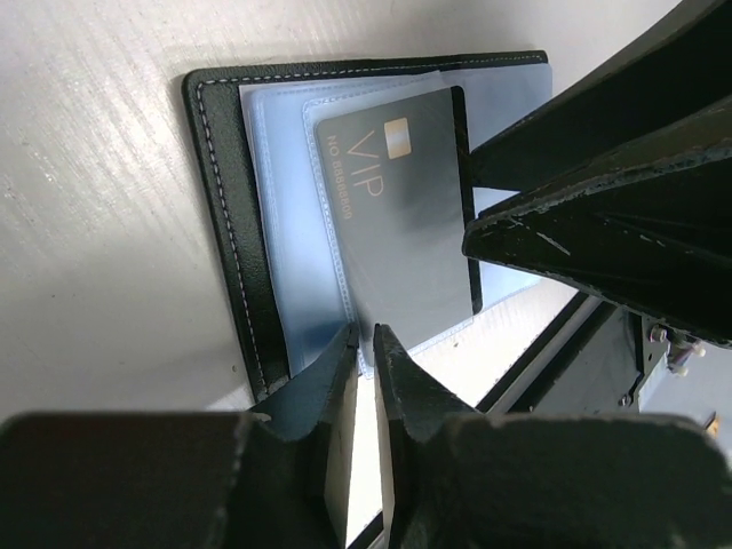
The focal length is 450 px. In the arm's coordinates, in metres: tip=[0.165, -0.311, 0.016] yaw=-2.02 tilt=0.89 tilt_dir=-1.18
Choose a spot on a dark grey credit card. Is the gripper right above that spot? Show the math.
Dark grey credit card: at (390, 157)
Where the gripper would land: (363, 333)
Gap right in the picture ≈ 0.011 m
Gap up in the picture ≈ 0.056 m
Picture right, in the arm's axes = (cos(yaw), sin(yaw)) = (cos(-2.02), sin(-2.02)) = (-0.434, -0.901)
Picture up, in the arm's axes = (-sin(yaw), cos(yaw)) = (0.901, -0.434)
Move = gap right · picture right + gap up · picture up = 0.011 · (-0.434, -0.901) + 0.056 · (0.901, -0.434) = (0.046, -0.034) m
Target = tip + move = (0.165, -0.311) + (0.046, -0.034) = (0.211, -0.345) m
Length of the move = √(0.046² + (-0.034)²) = 0.057 m
Lined up (within 0.02 m)? 0.057 ≥ 0.02, so no
